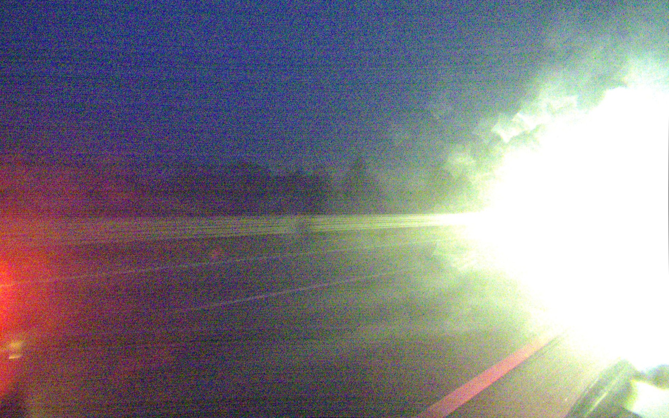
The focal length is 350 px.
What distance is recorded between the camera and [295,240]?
1439 cm

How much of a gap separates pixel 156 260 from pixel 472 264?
8315mm

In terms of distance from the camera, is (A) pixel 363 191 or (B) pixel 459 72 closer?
(B) pixel 459 72

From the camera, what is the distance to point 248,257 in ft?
32.2

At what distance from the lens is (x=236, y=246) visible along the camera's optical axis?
12.6 metres

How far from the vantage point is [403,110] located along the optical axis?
4.52 ft

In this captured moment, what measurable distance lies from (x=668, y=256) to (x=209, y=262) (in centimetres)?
1373

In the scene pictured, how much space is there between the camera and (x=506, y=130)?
254 centimetres

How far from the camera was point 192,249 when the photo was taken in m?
11.6

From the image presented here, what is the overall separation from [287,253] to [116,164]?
28.0ft

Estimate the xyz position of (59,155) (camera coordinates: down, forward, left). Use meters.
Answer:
(-0.29, 2.09, 1.64)

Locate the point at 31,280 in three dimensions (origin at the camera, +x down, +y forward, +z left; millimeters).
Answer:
(1417, 6706, 5797)

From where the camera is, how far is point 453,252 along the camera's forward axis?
11.2 meters

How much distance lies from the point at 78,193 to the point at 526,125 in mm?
3140

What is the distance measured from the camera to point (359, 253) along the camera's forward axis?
35.7ft

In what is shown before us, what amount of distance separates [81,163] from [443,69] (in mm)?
2511

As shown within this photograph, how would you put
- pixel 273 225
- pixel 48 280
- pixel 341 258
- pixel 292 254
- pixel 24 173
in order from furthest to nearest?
pixel 273 225
pixel 292 254
pixel 341 258
pixel 48 280
pixel 24 173

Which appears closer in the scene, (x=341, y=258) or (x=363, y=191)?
(x=341, y=258)

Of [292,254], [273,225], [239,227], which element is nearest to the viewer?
[292,254]

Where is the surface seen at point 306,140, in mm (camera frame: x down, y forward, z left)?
(-350, 1948, 131)

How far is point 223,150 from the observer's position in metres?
2.38

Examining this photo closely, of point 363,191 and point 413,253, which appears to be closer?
point 413,253

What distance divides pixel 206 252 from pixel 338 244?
486 cm
